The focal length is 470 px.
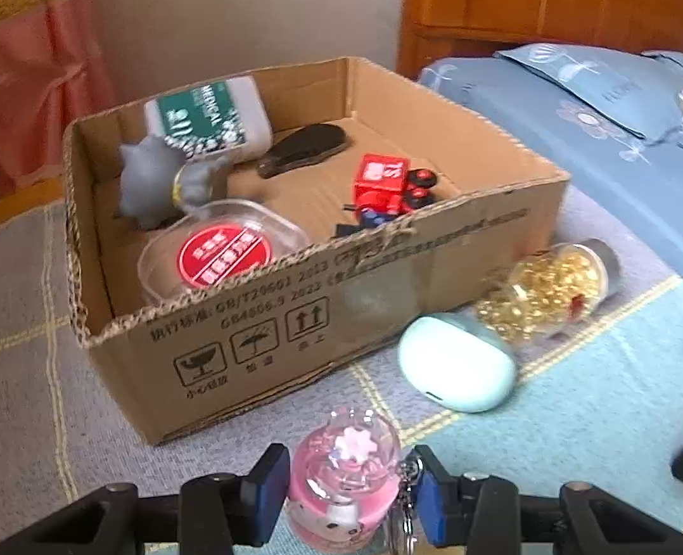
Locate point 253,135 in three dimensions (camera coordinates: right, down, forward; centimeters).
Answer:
(-6.3, -10.4, 32.9)

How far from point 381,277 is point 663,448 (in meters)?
0.180

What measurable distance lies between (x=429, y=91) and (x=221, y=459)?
0.909ft

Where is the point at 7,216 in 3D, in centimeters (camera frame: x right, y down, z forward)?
(-28.6, -6.3, 33.2)

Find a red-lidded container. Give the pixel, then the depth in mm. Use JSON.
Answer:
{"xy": [220, 251], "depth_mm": 214}

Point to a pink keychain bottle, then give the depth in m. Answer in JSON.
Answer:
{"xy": [345, 482], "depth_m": 0.121}

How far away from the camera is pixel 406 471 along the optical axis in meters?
0.126

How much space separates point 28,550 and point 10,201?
40.3 cm

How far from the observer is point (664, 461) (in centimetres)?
19.2

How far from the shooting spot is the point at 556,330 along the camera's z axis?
0.234m

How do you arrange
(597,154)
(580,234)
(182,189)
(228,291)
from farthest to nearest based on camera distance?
(597,154) > (580,234) > (182,189) > (228,291)

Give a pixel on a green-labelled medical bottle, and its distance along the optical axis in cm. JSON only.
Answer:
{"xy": [208, 118], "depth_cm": 31.7}

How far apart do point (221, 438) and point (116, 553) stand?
14.1 centimetres

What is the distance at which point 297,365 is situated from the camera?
21.3 cm

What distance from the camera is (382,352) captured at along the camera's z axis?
0.242 m

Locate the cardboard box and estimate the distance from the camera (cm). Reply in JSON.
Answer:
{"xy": [293, 324], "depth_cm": 19.3}

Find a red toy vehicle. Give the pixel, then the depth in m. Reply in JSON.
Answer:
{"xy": [388, 184], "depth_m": 0.275}

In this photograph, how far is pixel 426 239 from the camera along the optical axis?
0.203m

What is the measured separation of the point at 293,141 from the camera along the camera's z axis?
35.8 cm

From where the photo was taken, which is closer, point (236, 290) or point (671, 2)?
point (236, 290)

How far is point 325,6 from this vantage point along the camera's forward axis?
3.276 feet

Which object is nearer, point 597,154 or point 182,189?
point 182,189
